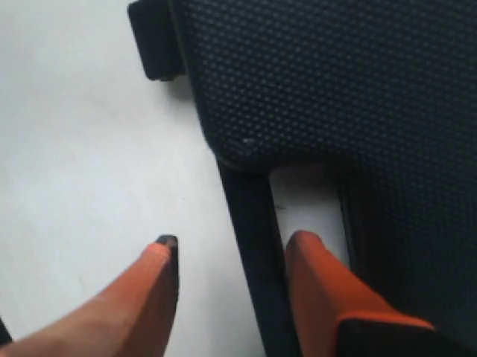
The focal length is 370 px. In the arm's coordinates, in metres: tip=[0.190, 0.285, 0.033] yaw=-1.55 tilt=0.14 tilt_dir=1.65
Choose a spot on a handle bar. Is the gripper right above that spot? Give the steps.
Handle bar: pixel (246, 201)
Going straight down, the gripper lands at: (237, 254)
Error right in the picture ≈ 0.002 m
Error up in the picture ≈ 0.020 m
Picture right, in the arm's axes = (cos(yaw), sin(yaw)) = (cos(-1.55), sin(-1.55)) = (0.021, -1.000)
Picture up, in the arm's axes = (-sin(yaw), cos(yaw)) = (1.000, 0.021)
Move = error right * picture right + error up * picture up = 0.002 * (0.021, -1.000) + 0.020 * (1.000, 0.021) = (0.020, -0.002) m
Goal = tip + move = (0.190, 0.285) + (0.020, -0.002) = (0.210, 0.283) m
Distance to move = sqrt(0.020^2 + (-0.002)^2) = 0.02010 m
Lined up (within 0.02 m)? 0.02010 >= 0.02, so no
